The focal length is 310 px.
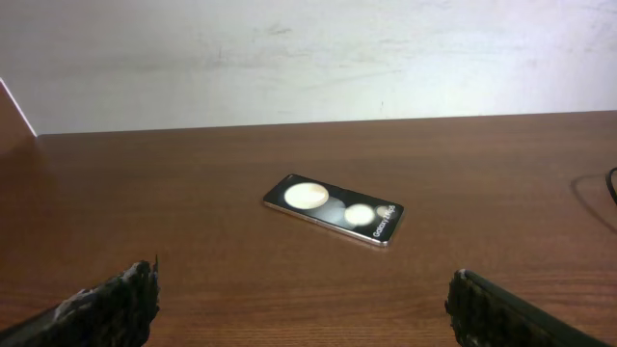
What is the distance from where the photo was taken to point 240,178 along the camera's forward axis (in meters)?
0.463

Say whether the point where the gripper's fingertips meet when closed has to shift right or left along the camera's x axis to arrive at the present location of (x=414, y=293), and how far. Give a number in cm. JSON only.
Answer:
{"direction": "right", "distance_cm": 9.6}

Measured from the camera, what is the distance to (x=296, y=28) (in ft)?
1.733

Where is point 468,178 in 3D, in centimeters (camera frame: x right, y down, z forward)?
(22.0, 0.6, 43.2)

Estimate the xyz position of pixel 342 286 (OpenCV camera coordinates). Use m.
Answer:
(0.032, 0.105, 0.293)

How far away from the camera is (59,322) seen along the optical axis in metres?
0.060

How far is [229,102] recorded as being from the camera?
599mm

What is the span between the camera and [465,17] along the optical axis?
1.704 feet

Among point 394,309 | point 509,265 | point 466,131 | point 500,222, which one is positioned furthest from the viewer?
point 466,131

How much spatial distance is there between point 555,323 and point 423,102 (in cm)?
58.7

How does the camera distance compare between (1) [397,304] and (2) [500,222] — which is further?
(2) [500,222]

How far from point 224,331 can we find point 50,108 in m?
0.610

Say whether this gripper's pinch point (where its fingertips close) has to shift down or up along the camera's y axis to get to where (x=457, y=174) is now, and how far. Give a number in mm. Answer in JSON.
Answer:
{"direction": "up", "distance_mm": 33}

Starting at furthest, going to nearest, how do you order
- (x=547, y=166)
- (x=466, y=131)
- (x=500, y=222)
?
(x=466, y=131) > (x=547, y=166) > (x=500, y=222)

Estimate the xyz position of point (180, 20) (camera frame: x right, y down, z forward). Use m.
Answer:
(-0.215, -0.257, 0.520)

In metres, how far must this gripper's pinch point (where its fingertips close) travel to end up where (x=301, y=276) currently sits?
0.220

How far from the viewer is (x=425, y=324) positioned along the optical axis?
25.6cm

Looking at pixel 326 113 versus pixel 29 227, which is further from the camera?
pixel 326 113

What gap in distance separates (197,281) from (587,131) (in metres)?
0.658

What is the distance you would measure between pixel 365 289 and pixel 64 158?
22.26 inches

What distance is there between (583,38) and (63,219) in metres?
0.856

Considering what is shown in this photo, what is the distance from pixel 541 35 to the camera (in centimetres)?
53.3

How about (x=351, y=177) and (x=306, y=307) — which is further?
(x=351, y=177)

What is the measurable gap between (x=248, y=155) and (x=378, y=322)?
1.121 ft

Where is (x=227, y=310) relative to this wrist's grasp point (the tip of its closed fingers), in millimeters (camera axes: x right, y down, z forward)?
(-72, 87, 181)

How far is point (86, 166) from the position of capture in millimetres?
519

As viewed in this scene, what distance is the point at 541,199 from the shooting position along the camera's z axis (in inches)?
15.21
